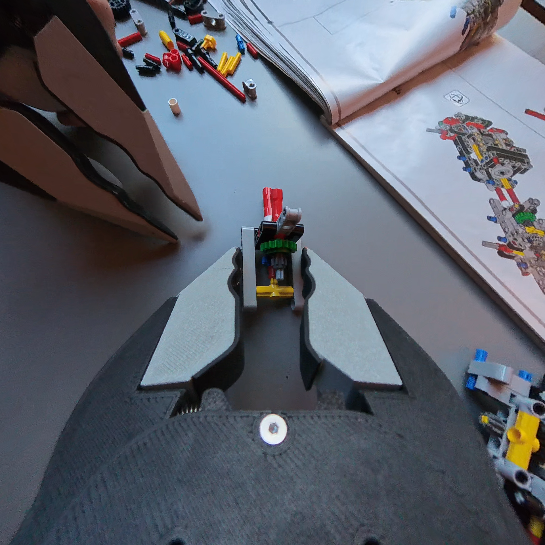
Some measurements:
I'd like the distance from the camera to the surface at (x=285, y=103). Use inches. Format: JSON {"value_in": 7.8}
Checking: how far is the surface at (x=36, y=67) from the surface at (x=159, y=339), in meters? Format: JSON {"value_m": 0.132}
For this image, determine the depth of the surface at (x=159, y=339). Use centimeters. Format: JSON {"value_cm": 7.5}
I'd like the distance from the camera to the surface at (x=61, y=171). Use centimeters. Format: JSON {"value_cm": 11.7}
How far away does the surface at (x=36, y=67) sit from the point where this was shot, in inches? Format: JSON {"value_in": 3.9}
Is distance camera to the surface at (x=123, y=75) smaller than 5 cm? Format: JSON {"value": false}
